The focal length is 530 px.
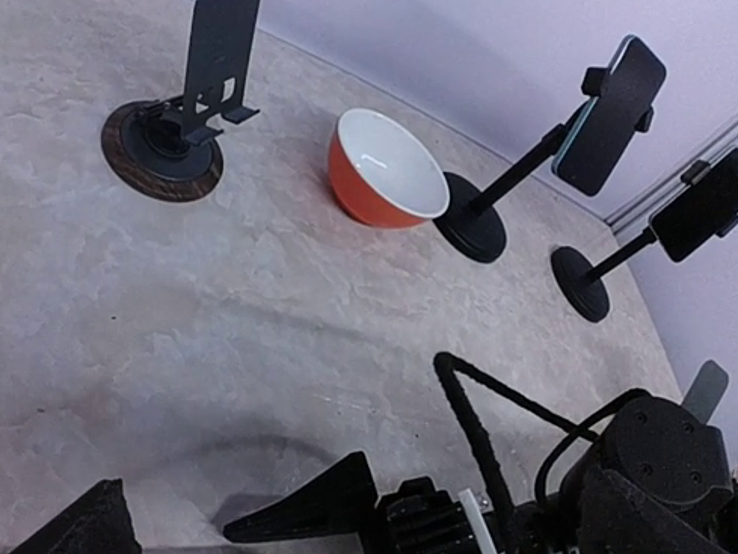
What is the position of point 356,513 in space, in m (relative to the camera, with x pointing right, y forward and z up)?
(-0.005, 0.242, -0.115)

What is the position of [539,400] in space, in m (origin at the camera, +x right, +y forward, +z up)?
(0.161, 0.480, -0.118)

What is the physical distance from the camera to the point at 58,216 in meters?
0.276

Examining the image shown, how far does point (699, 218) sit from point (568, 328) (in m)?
0.202

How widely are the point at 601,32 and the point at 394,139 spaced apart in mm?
392

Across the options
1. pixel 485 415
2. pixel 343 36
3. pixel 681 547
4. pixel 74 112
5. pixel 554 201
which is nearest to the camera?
pixel 681 547

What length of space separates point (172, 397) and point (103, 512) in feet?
0.642

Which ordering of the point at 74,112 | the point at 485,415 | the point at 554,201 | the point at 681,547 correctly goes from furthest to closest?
the point at 554,201
the point at 485,415
the point at 74,112
the point at 681,547

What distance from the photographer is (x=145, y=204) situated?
0.324m

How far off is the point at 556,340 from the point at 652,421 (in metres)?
0.359

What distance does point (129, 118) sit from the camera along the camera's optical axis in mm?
338

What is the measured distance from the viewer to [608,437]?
0.208 m

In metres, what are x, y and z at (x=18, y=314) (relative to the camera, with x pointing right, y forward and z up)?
(-0.180, 0.233, -0.022)

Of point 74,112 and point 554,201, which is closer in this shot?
point 74,112

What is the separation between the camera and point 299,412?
1.034 feet

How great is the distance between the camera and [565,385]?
0.525 m

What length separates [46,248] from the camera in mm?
262

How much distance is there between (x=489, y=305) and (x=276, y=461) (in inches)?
11.61

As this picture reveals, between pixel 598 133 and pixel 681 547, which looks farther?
pixel 598 133

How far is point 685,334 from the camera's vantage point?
2.730ft

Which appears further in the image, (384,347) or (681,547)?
(384,347)

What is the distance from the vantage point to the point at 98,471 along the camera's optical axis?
0.222 meters

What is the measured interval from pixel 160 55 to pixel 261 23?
0.191m
